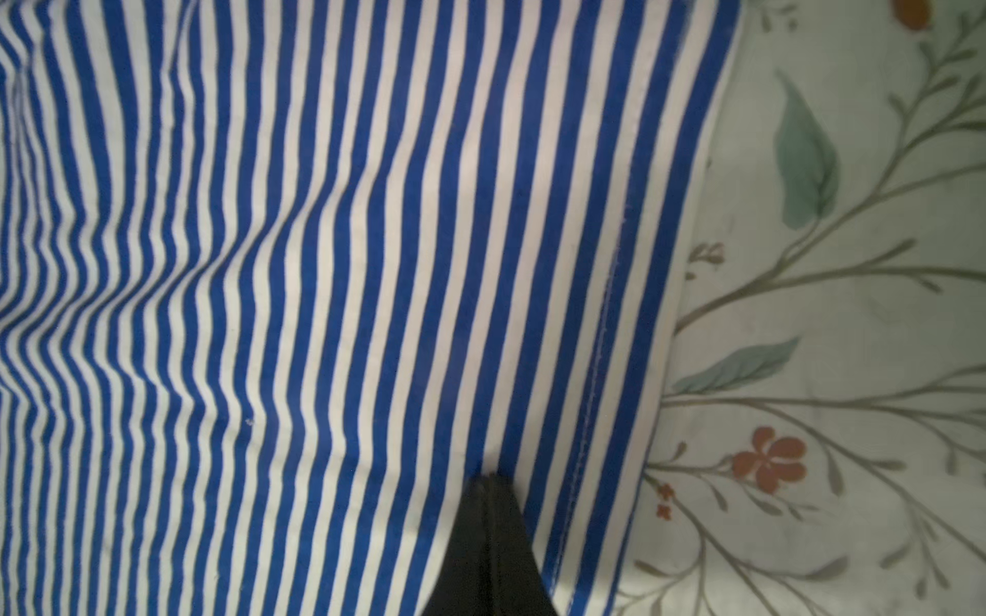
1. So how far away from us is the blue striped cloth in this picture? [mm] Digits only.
99
